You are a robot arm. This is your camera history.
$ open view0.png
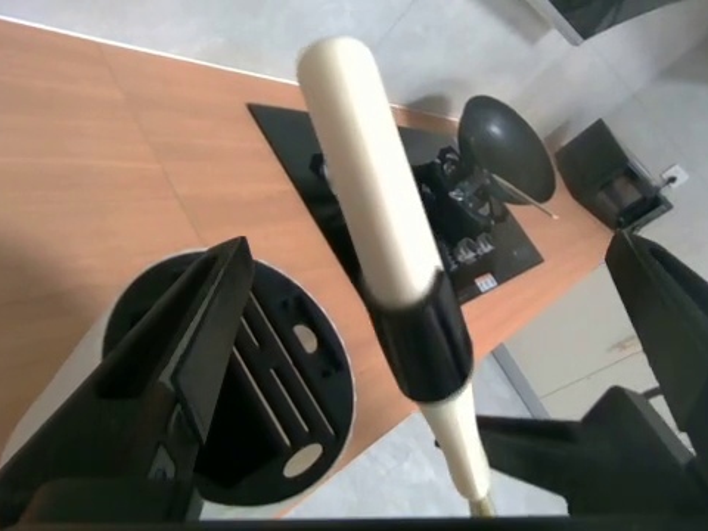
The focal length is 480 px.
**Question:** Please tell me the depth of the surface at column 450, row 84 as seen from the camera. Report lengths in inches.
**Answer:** 43.3 inches

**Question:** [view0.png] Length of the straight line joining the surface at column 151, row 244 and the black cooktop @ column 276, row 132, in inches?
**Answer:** 11.4 inches

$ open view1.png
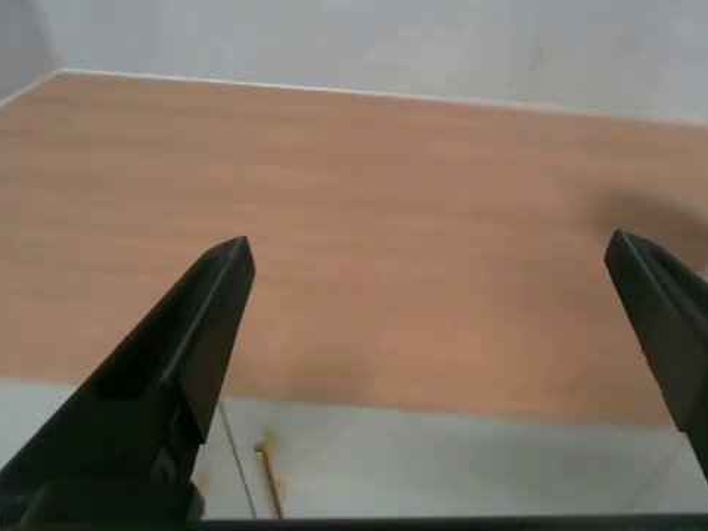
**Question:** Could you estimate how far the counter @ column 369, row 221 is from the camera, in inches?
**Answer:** 17.7 inches

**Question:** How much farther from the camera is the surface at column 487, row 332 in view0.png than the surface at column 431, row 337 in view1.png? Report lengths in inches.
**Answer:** 18.5 inches

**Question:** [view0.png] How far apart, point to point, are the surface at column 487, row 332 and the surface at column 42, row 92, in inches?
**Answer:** 26.9 inches

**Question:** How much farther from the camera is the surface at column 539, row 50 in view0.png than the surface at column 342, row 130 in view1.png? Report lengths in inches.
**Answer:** 23.0 inches

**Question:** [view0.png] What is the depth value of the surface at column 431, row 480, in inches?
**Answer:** 64.6 inches

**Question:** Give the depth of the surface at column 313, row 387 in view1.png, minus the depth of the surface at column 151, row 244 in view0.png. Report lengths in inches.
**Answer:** -5.3 inches

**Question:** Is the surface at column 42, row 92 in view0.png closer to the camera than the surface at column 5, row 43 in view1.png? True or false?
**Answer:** true

